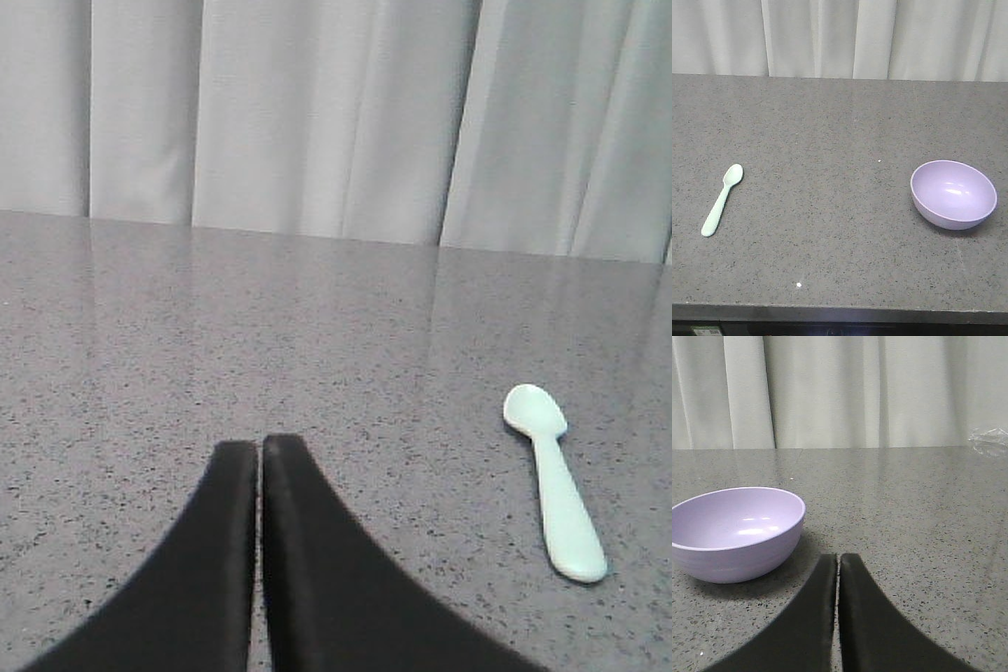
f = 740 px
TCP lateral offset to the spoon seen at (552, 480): right: 5.7 in
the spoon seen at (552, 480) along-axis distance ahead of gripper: 7.4 in
